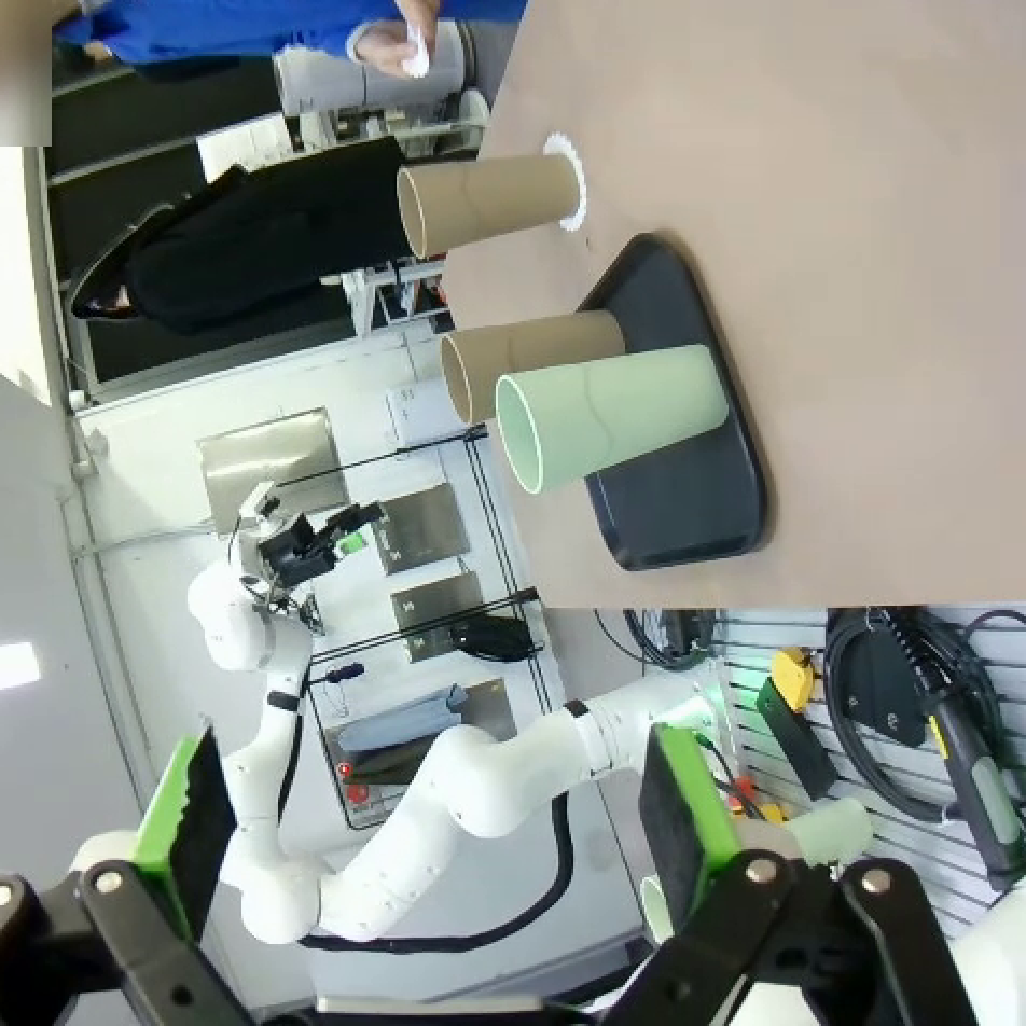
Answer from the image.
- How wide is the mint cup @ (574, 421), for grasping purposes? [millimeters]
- 70 mm.
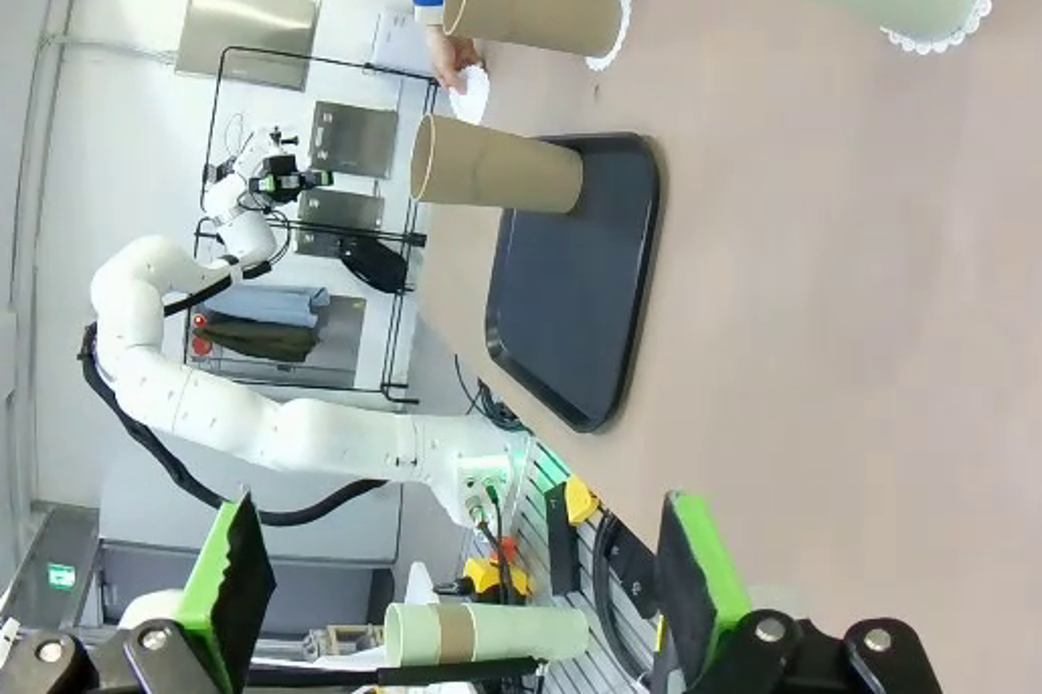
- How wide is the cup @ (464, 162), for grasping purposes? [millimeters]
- 69 mm.
